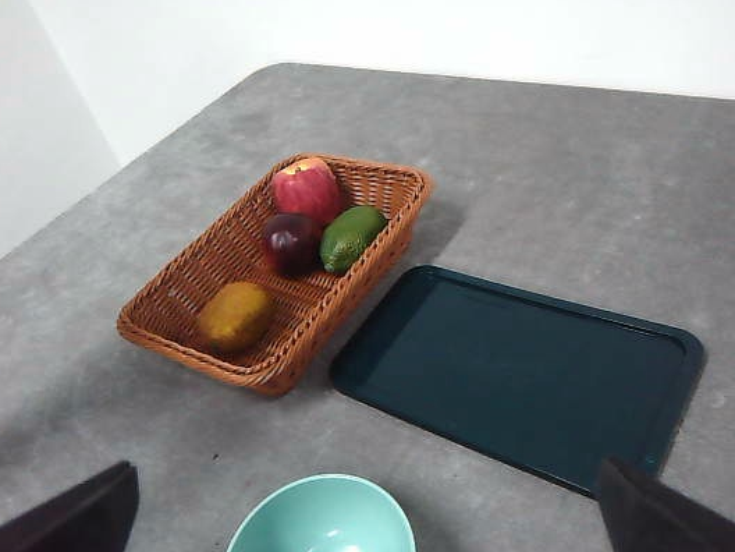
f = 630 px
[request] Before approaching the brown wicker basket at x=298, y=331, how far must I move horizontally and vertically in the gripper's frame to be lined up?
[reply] Move the gripper 0.056 m left and 0.114 m down.
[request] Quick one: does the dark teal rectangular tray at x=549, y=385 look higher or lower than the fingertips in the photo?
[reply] The dark teal rectangular tray at x=549, y=385 is higher in the photo.
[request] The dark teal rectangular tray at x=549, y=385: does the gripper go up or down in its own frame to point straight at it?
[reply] Go down.
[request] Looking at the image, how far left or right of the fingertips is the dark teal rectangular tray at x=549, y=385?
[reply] Maybe 0.142 m right.
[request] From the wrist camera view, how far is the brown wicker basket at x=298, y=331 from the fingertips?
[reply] Looks like 0.390 m.
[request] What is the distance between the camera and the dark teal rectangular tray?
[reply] Estimated at 0.490 m.
